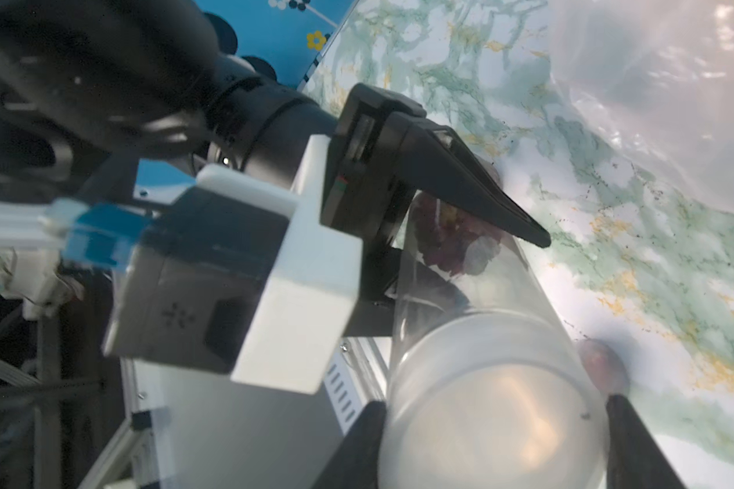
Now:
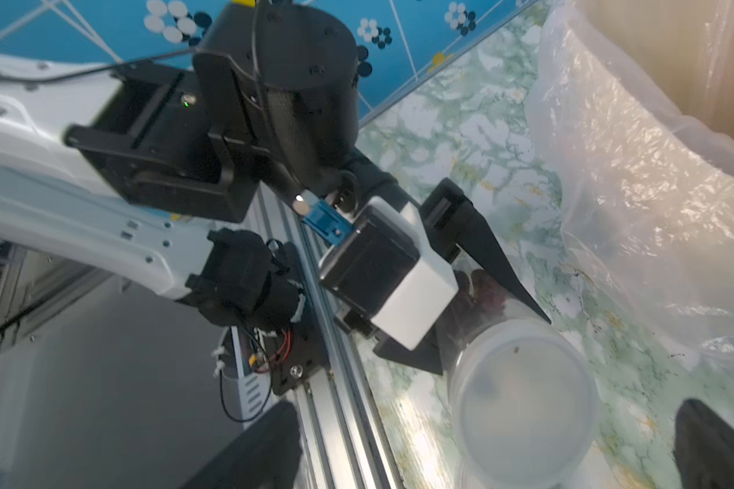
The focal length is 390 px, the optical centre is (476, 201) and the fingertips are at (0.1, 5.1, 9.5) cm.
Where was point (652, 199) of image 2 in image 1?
out of view
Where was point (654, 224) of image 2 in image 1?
[712, 3]
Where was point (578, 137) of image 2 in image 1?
out of view
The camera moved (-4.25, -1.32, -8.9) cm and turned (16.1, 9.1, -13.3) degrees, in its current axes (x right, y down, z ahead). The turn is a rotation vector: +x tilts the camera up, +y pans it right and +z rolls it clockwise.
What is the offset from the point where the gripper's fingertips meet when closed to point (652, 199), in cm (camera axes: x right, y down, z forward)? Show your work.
Match in image 1: out of view, so can't triangulate
Estimated depth ~ 18.2 cm
Right of the camera = (x - centre x) * depth / focal length = (652 - 476) * 18.2 / 390 = 8.2 cm
Down from the camera = (y - centre y) * depth / focal length = (199 - 201) * 18.2 / 390 = -0.1 cm
From the fingertips = (right, down, depth) - fingertips = (8.2, -0.1, 18.2) - (0.1, 5.1, 9.5) = (8.1, -5.2, 8.7) cm
Would the fingertips close on that exact spot? no
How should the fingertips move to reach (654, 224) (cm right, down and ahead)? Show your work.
Match in image 1: (712, 3)
Lens distortion: small, but non-square pixels can throw off triangulation
Estimated depth ~ 18.3 cm
Right of the camera = (x - centre x) * depth / focal length = (654 - 476) * 18.3 / 390 = 8.4 cm
Down from the camera = (y - centre y) * depth / focal length = (224 - 201) * 18.3 / 390 = 1.1 cm
From the fingertips = (right, down, depth) - fingertips = (8.4, 1.1, 18.3) - (0.1, 5.1, 9.5) = (8.3, -4.0, 8.8) cm
Would the fingertips close on that exact spot? no
